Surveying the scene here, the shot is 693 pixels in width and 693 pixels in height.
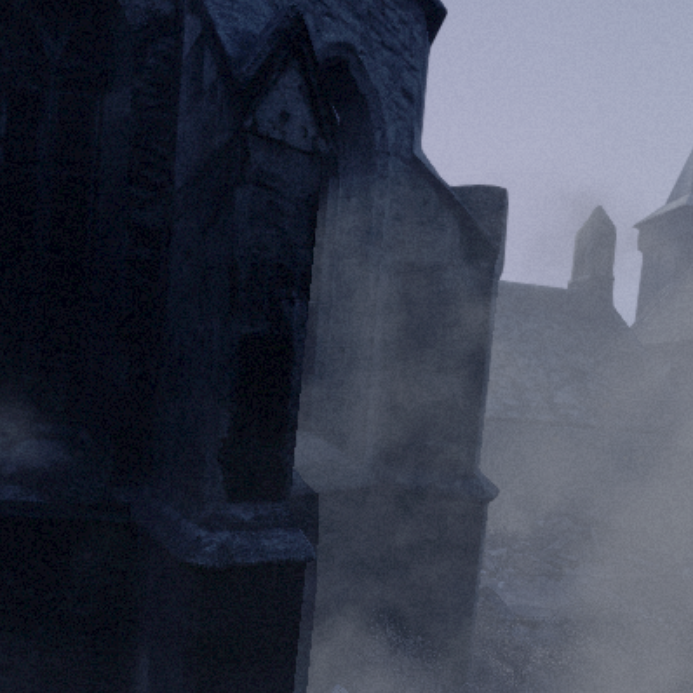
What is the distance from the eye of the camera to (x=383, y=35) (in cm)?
587

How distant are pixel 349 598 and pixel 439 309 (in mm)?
3117

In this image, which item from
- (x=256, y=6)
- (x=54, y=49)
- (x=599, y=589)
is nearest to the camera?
(x=256, y=6)

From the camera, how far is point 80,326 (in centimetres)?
452

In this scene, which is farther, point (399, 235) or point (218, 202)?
point (399, 235)

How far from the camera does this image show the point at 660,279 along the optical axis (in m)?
33.6

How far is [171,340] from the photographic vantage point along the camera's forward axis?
12.9ft

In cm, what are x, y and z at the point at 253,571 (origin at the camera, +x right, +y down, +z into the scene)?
(-52, 127, 301)

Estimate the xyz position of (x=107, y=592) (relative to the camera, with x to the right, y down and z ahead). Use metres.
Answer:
(-1.61, 1.67, 3.63)

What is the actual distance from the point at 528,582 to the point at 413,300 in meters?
6.45

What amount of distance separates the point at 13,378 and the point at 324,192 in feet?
11.1

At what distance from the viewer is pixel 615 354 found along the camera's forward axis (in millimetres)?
23576

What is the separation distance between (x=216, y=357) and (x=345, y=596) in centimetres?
321

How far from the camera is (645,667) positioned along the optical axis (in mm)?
5976

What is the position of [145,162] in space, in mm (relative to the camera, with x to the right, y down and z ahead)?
(-1513, -1352, 4452)

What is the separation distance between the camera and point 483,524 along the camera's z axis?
575cm

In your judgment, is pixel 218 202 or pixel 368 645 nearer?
pixel 218 202

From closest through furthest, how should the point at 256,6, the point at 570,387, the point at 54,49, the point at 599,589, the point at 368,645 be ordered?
1. the point at 256,6
2. the point at 54,49
3. the point at 368,645
4. the point at 599,589
5. the point at 570,387

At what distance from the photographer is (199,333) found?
11.4 ft

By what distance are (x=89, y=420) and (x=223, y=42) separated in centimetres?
282

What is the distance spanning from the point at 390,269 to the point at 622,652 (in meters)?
5.38

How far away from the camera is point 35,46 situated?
15.2 ft
